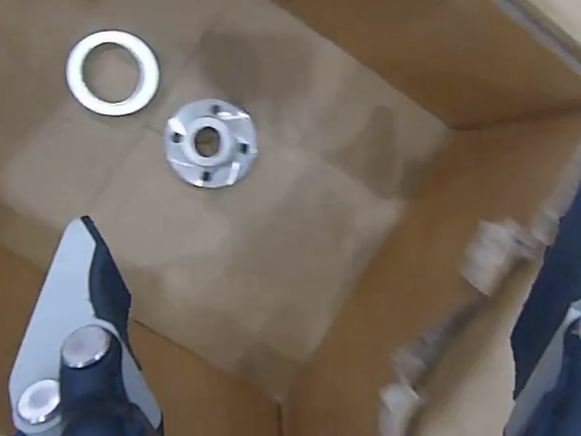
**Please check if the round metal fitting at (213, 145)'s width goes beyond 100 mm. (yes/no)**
No

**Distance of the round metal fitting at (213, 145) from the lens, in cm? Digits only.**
30.7

